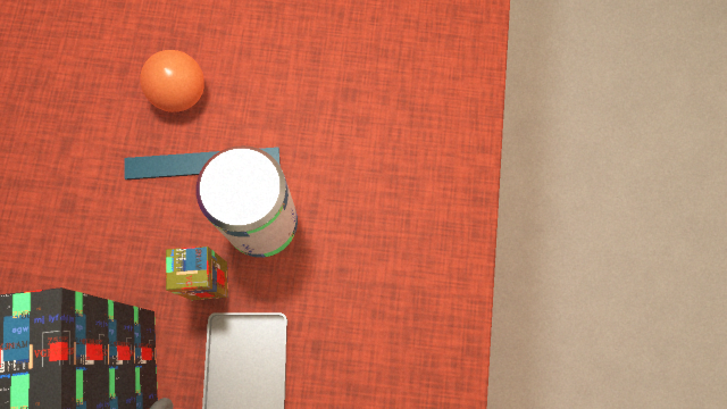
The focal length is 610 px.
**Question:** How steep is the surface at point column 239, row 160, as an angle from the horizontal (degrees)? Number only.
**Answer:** 0

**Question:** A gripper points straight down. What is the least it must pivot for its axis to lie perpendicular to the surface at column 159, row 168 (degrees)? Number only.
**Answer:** 0

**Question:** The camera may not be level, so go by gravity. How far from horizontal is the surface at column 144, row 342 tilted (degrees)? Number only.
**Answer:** 90

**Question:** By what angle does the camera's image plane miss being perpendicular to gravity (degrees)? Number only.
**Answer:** 15

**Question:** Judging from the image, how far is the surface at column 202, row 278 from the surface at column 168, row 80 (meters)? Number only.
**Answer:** 0.19

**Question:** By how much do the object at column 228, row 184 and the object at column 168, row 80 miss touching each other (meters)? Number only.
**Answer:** 0.09

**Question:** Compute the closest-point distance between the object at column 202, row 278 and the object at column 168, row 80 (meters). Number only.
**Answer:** 0.14

